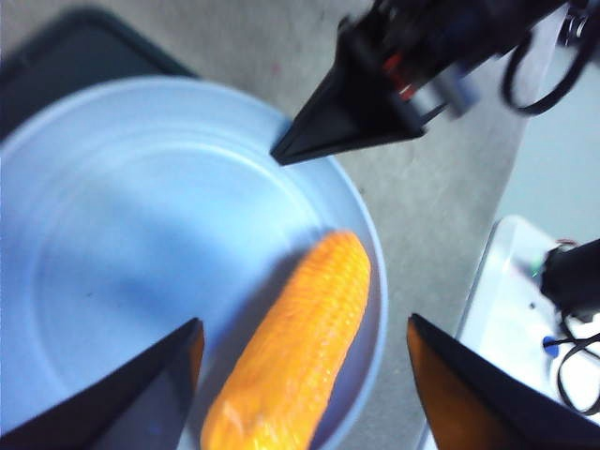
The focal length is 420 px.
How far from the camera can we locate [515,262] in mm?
408

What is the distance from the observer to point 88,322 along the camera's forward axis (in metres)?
0.208

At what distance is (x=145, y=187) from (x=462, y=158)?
0.321m

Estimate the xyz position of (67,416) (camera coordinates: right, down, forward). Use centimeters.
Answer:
(-4.2, 3.3, 7.4)

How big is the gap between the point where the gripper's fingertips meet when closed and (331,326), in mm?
105

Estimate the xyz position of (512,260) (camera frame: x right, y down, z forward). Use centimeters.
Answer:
(19.5, 3.3, 40.8)

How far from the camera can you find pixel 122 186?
0.235m

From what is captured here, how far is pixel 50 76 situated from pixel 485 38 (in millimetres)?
292

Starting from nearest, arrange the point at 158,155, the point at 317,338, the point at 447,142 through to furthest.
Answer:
the point at 317,338
the point at 158,155
the point at 447,142

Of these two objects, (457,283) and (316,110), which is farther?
(457,283)

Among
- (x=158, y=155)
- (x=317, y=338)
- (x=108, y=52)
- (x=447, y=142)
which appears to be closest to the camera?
(x=317, y=338)

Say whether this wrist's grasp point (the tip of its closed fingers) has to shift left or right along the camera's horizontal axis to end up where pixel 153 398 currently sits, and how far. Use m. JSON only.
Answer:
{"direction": "left", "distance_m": 0.033}

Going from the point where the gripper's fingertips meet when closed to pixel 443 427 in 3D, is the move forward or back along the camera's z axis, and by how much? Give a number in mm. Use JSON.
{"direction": "back", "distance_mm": 26}

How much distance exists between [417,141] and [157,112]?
265 millimetres

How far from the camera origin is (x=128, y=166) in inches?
9.42

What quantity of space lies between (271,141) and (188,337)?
184mm

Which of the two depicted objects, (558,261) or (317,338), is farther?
(558,261)

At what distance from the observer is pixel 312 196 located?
0.301 meters

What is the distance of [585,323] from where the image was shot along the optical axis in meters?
0.394

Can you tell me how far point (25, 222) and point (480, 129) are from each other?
1.393 ft

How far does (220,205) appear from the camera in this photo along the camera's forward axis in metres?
0.260

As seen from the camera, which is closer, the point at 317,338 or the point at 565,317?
the point at 317,338

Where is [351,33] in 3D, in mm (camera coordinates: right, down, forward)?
(21, -93, 206)

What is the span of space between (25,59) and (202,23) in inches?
5.66

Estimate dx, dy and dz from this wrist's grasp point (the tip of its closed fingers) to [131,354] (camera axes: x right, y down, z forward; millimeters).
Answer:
(-89, 36, 92)

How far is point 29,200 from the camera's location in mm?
205

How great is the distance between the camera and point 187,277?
0.242 meters
